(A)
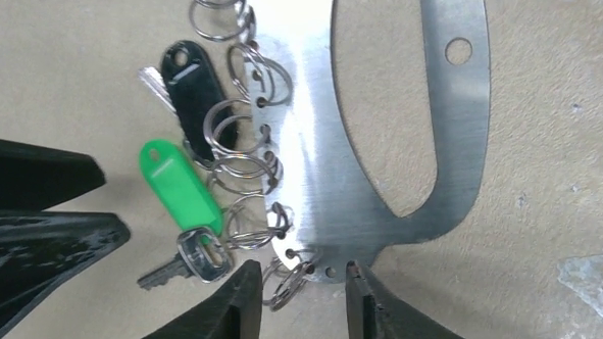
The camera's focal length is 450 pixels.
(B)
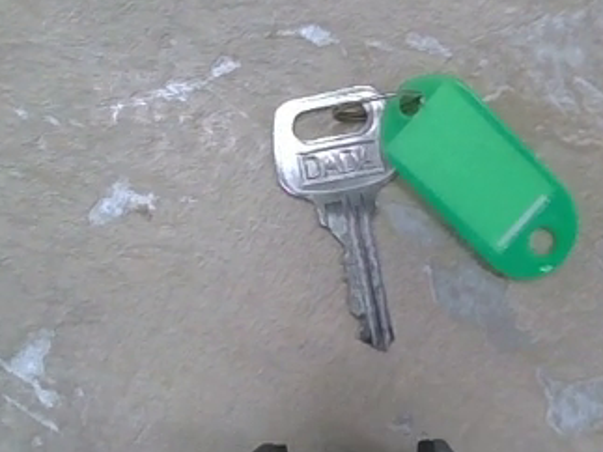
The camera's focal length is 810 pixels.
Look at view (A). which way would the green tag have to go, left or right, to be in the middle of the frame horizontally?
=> right
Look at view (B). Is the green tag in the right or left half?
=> right
